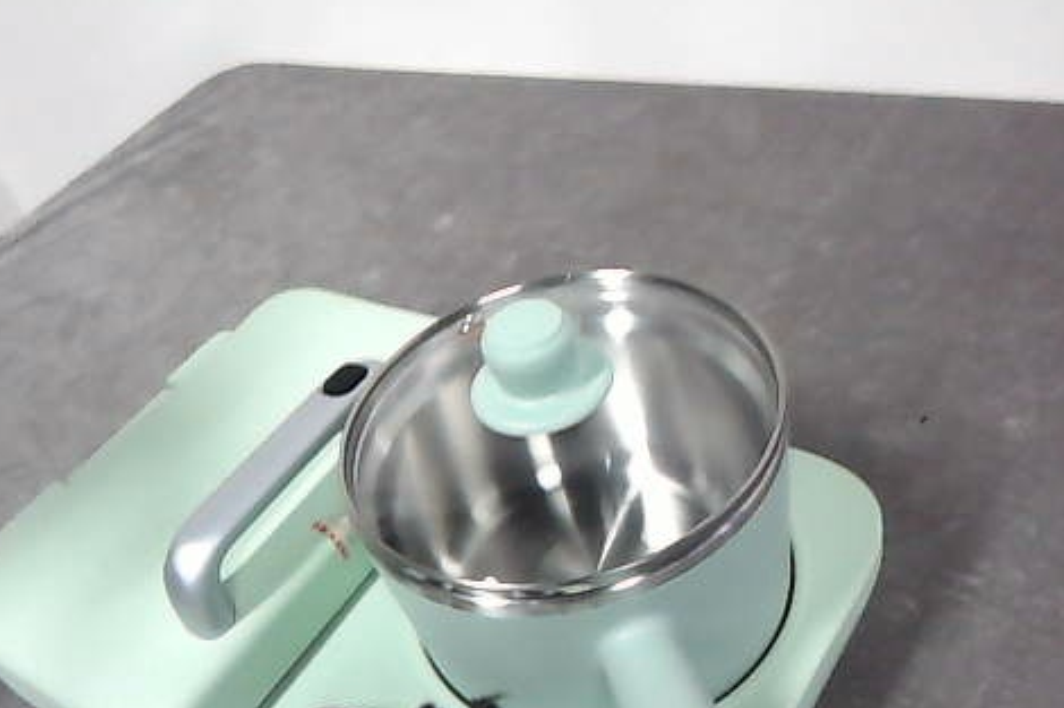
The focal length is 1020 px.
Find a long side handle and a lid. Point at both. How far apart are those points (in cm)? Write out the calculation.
Long side handle: pixel (195, 584), depth ~ 39.6 cm
Lid: pixel (578, 433), depth ~ 34.1 cm
Gap across the image ~ 15.2 cm
Depth gap = 39.6 - 34.1 = 5.5 cm
Total distance = sqrt(gap across the image**2 + depth gap**2) = sqrt(15.2**2 + 5.5**2) = 16.2 cm
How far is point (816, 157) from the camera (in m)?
0.67
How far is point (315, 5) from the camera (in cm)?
95.4
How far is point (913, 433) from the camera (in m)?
0.49
